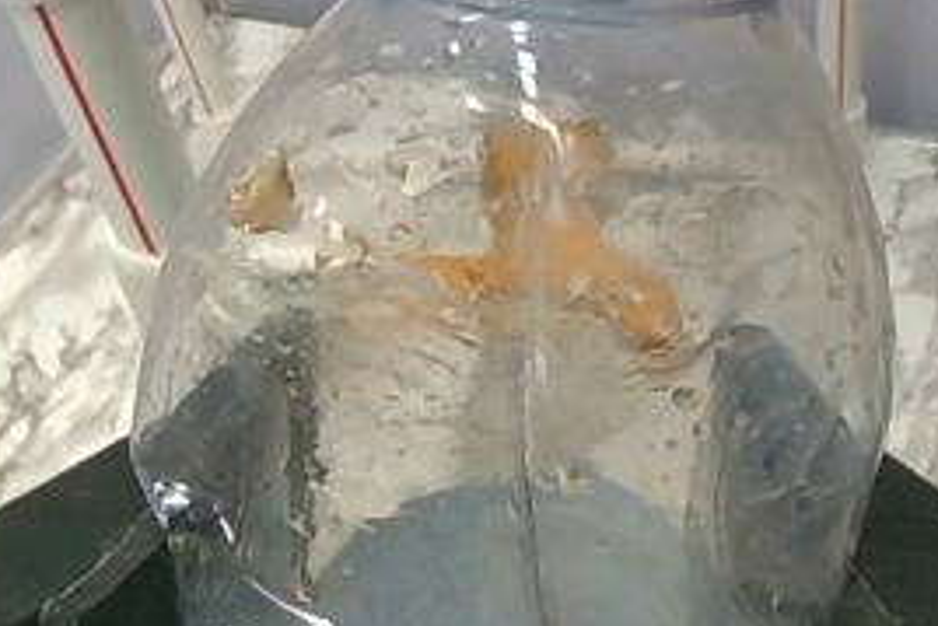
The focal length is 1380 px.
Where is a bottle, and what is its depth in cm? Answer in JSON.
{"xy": [516, 372], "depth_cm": 8.0}
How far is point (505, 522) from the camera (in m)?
0.081
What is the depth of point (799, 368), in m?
0.085
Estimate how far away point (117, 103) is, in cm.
32.3
